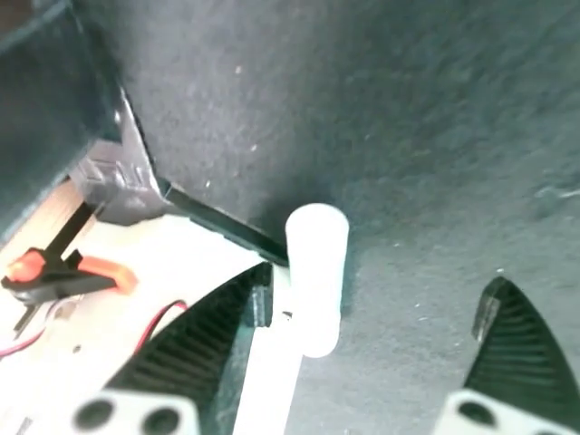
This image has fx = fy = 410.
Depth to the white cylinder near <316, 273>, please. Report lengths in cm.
Its depth is about 14.2 cm.
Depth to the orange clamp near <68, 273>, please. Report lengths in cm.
Its depth is about 15.6 cm.
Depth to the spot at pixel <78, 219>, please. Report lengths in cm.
Its depth is about 16.5 cm.
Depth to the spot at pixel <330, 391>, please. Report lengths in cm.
Its depth is about 25.7 cm.
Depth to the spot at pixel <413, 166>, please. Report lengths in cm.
Its depth is about 11.3 cm.
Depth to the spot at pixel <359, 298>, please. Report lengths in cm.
Its depth is about 17.0 cm.
